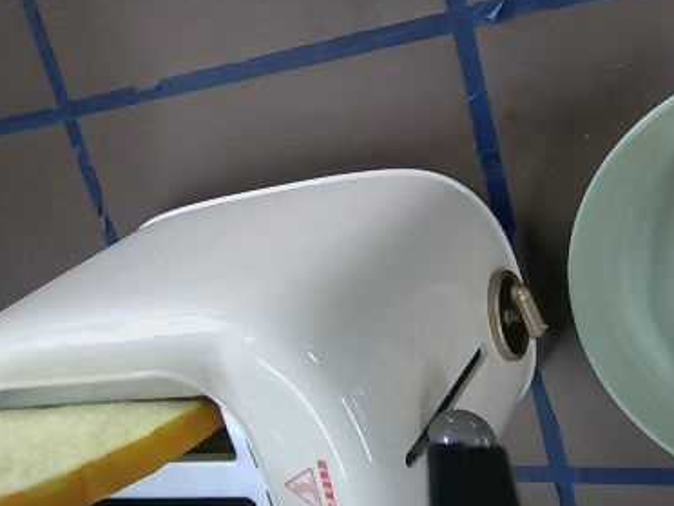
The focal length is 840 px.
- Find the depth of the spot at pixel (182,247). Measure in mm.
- Approximately 384 mm
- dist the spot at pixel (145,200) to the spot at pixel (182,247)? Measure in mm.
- Approximately 121 mm
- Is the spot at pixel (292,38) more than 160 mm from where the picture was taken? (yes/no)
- Yes
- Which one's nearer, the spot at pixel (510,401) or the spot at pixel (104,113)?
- The spot at pixel (510,401)
